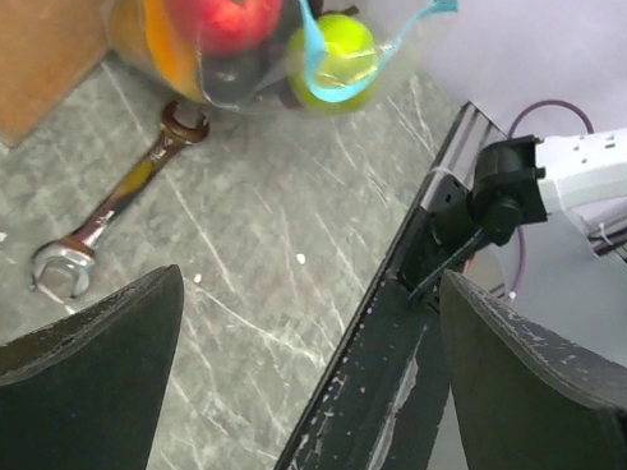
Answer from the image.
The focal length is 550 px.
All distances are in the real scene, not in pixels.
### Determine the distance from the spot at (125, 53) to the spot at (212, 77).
13.2 cm

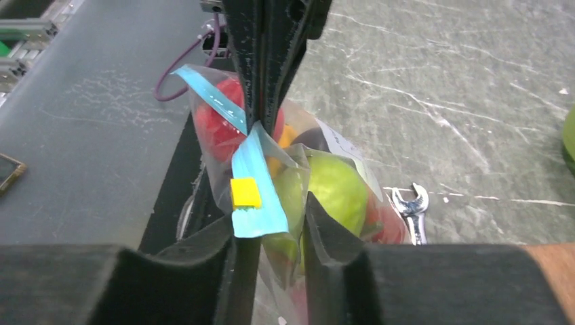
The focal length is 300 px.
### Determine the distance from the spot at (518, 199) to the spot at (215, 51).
49.1 cm

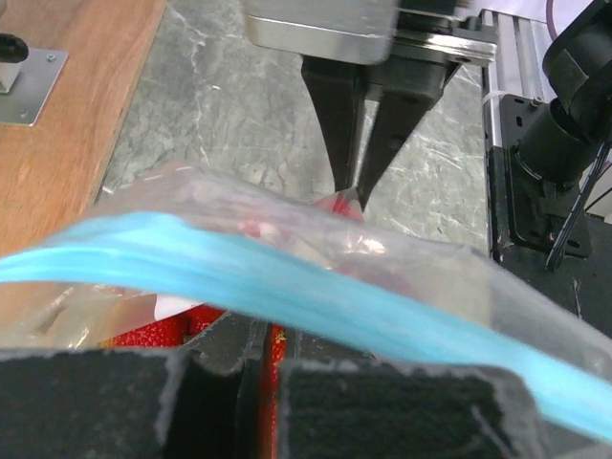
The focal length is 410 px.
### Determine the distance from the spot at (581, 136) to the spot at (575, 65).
6.4 cm

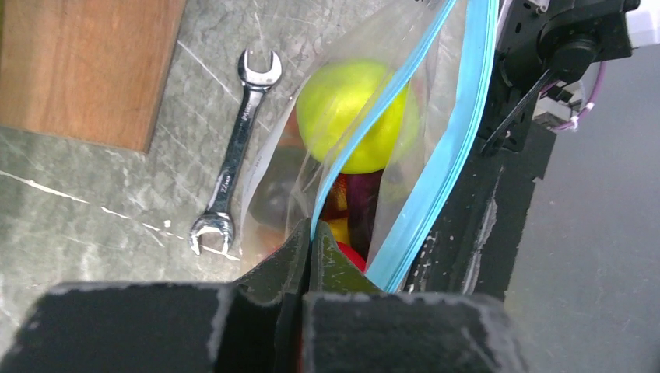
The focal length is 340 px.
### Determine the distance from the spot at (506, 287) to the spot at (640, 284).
20.0 cm

